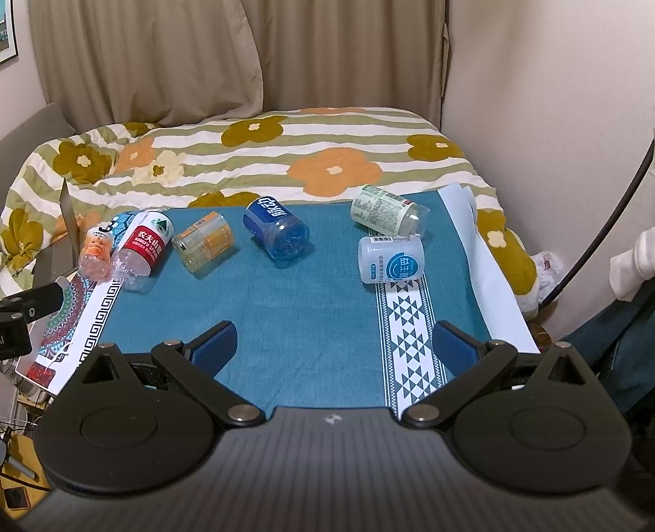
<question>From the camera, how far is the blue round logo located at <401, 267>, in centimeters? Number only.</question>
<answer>36.1</answer>
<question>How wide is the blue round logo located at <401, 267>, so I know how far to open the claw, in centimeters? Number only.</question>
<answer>4.0</answer>
